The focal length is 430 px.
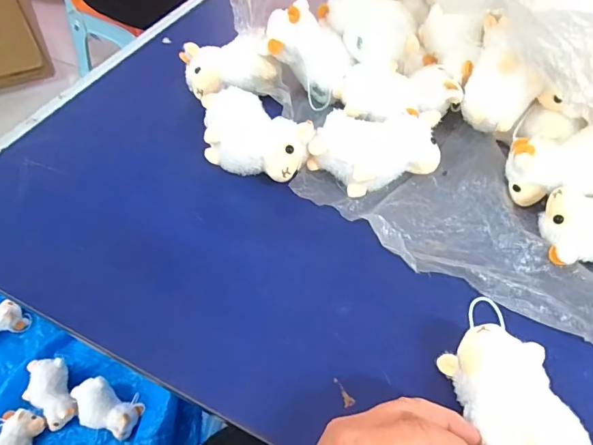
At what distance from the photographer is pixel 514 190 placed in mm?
411

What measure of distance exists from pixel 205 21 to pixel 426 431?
603 mm

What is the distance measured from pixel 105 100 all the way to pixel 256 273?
28.4 cm

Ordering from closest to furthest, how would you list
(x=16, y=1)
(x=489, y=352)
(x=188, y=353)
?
(x=489, y=352) < (x=188, y=353) < (x=16, y=1)

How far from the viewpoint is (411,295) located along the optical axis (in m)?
0.36

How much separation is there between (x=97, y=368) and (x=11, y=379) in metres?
0.15

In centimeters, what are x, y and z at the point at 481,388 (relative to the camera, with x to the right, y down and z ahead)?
(11.6, 10.4, 26.9)

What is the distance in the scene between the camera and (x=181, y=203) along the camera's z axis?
1.417 feet

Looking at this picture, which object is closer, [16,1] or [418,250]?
[418,250]

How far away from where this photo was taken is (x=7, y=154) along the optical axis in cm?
44.8

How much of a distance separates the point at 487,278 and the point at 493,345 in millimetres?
89

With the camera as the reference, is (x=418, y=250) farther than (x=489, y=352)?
Yes

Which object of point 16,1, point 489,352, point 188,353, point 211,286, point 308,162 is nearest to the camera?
point 489,352

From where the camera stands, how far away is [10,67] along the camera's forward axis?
1.37 meters

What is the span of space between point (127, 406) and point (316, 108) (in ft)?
2.06

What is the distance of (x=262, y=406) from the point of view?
0.31 meters

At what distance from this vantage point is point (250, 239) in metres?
0.41

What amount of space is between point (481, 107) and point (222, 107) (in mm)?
253

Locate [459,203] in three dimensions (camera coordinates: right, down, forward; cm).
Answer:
(16.0, -1.8, 42.1)

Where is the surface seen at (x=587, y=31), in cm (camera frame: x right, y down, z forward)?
(19.4, -12.7, 28.6)

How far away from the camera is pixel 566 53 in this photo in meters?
0.28

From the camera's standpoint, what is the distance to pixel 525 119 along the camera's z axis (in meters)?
0.43

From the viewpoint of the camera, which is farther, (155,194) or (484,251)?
(155,194)
